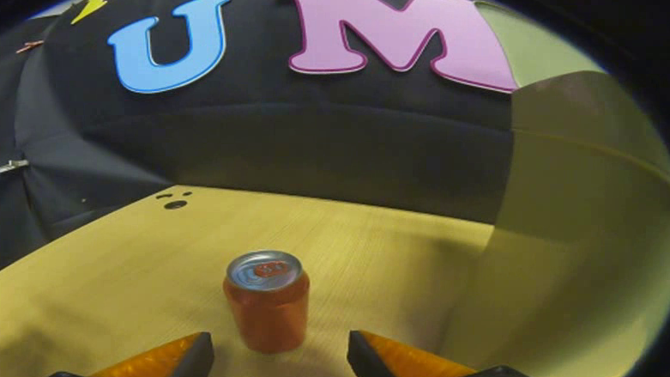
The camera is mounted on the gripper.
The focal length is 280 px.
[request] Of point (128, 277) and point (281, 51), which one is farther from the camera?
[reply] point (281, 51)
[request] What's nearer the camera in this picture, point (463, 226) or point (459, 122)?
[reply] point (459, 122)
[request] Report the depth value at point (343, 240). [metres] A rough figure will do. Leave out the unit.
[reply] 0.42
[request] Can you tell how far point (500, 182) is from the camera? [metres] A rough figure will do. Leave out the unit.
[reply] 0.46
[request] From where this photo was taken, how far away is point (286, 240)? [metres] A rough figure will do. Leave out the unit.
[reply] 0.42
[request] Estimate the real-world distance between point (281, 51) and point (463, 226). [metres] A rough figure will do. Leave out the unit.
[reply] 0.51
